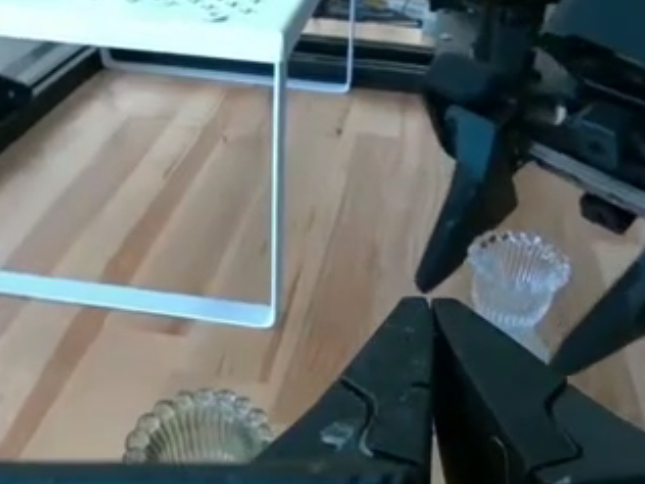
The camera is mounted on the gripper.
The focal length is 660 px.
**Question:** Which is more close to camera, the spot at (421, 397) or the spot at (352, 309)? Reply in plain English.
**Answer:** It looks like the spot at (421, 397) is nearer.

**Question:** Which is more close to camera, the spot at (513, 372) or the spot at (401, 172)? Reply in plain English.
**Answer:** It looks like the spot at (513, 372) is nearer.

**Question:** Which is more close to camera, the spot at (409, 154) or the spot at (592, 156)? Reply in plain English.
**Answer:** It looks like the spot at (592, 156) is nearer.

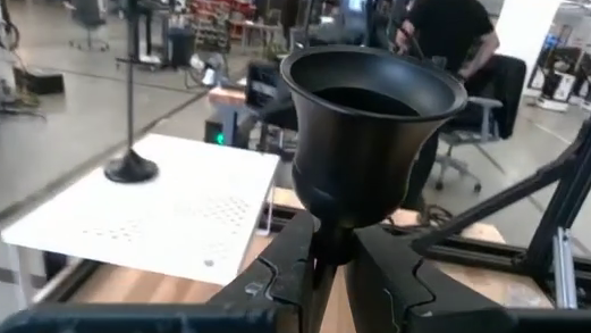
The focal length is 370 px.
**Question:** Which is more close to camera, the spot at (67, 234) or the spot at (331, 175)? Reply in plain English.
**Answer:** It looks like the spot at (331, 175) is nearer.

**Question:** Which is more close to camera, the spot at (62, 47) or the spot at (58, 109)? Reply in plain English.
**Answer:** It looks like the spot at (58, 109) is nearer.

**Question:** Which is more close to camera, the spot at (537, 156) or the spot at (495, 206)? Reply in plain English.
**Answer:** It looks like the spot at (495, 206) is nearer.

